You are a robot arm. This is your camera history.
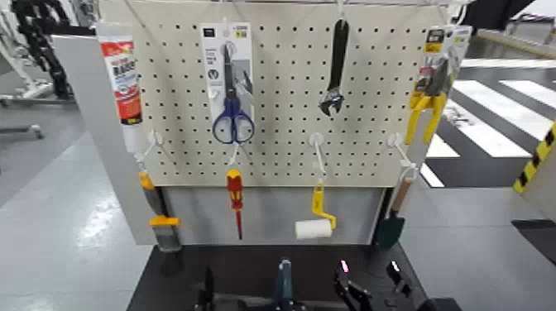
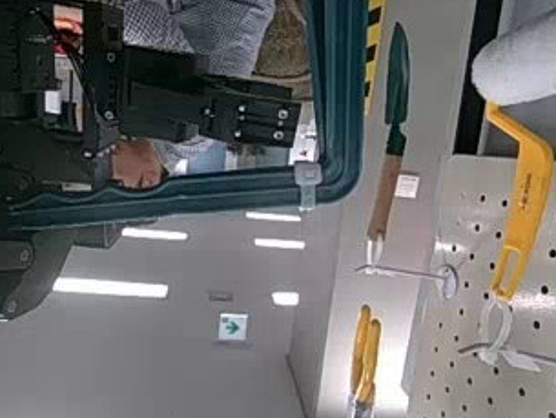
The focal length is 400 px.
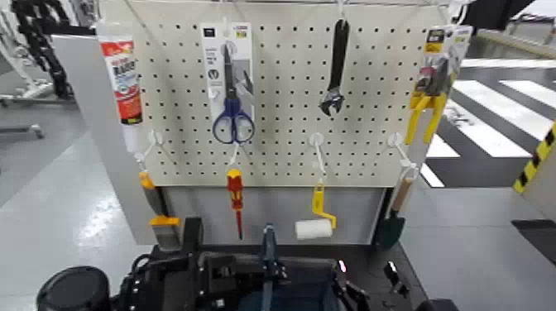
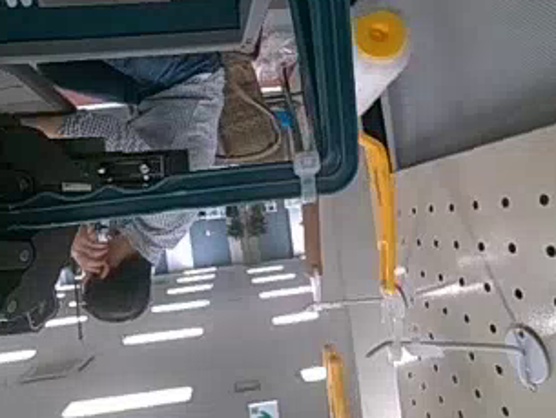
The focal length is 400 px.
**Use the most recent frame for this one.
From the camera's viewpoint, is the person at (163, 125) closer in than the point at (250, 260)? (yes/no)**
yes

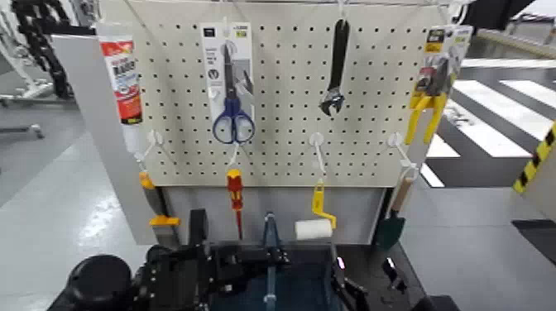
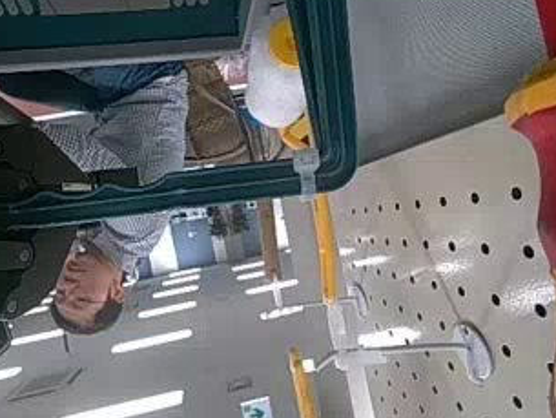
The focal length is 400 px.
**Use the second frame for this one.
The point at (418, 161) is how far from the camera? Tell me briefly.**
Around 7 feet.

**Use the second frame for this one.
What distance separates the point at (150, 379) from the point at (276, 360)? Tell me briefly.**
Estimated: 3 feet.

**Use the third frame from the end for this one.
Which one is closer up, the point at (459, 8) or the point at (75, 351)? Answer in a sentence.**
The point at (459, 8) is closer.

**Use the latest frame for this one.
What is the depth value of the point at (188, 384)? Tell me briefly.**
Around 11 feet.

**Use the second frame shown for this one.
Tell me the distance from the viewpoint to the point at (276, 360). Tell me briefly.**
10 feet from the camera.

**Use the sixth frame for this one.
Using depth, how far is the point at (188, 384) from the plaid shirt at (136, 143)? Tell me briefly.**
roughly 9 feet

